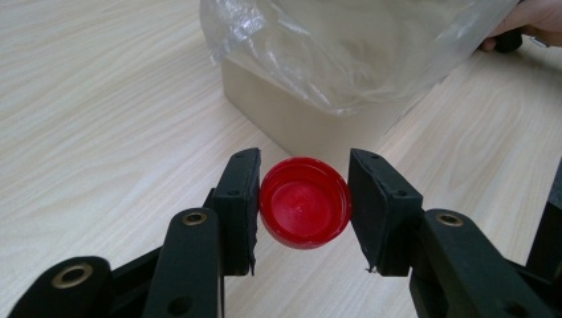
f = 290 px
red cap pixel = x=304, y=211
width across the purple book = not in view
